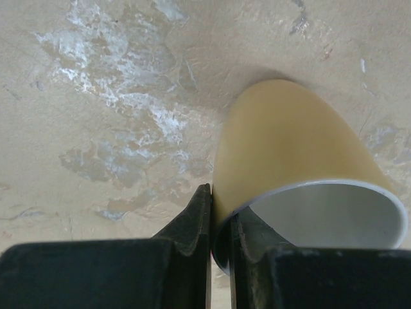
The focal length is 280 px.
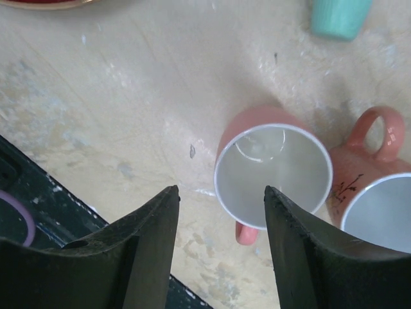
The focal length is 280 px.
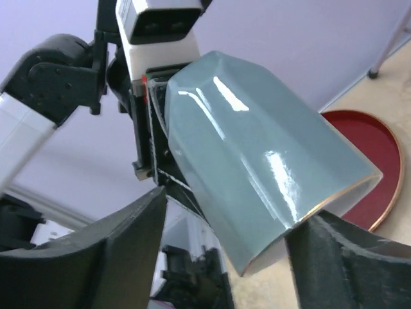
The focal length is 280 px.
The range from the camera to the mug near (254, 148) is 5 inches.
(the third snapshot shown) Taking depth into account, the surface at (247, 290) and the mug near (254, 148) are 18 inches apart.
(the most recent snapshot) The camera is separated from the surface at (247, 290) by 20 inches.
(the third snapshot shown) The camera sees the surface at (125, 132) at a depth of 26 inches.
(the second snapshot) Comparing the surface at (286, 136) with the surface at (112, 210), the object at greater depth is the surface at (112, 210).
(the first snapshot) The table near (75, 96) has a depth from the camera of 8 inches.
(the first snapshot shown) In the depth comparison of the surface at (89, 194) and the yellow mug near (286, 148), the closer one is the yellow mug near (286, 148).
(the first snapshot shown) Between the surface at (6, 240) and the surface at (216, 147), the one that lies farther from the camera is the surface at (6, 240).
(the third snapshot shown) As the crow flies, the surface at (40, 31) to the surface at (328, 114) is 23 inches.
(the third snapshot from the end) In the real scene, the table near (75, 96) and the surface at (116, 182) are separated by 3 inches, point to point.
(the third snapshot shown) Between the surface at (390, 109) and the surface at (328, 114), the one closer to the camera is the surface at (390, 109).
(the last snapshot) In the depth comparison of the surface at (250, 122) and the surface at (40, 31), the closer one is the surface at (250, 122).
